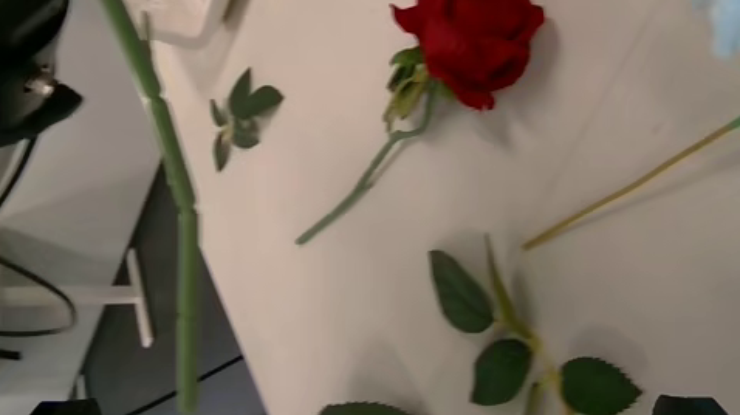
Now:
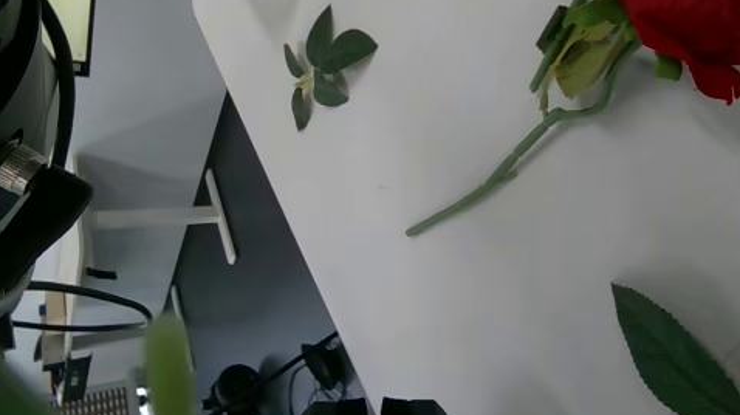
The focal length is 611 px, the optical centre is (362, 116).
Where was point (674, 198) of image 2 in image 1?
[464, 186]
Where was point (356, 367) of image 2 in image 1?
[252, 367]
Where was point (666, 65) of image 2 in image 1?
[448, 90]
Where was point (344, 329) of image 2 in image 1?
[244, 335]
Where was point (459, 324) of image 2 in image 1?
[331, 308]
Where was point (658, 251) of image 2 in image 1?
[455, 224]
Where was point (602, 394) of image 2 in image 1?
[421, 335]
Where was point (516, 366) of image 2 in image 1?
[368, 330]
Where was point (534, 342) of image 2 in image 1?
[381, 309]
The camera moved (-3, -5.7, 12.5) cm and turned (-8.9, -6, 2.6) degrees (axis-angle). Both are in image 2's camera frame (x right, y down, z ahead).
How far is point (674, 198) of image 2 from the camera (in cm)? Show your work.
Match in image 1: (464, 186)
Lens distortion: small
With the camera's turn undone = (464, 186) rotated by (8.9, 6, -2.6) degrees = (532, 85)
Parallax in x = 532 - 674 = -142 px
Pixels from centre = 532 - 362 = 170 px
Depth = (focal length * move right - pixels from centre * move ahead) / parallax = (611 * (-3) - 170 * 12.5) / (-142) = (-1833 - 2125) / (-142) = -3958 / (-142) = 27.9 cm
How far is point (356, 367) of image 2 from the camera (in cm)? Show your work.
Match in image 1: (252, 367)
Lens distortion: small
With the camera's turn undone = (252, 367) rotated by (8.9, 6, -2.6) degrees = (330, 263)
Parallax in y = 263 - 367 = -104 px
Pixels from centre = 263 - 116 = 147 px
Depth = (focal length * move down - pixels from centre * move ahead) / parallax = (611 * (-5.7) - 147 * 12.5) / (-104) = (-3482.7 - 1837.5) / (-104) = -5320.2 / (-104) = 51.2 cm
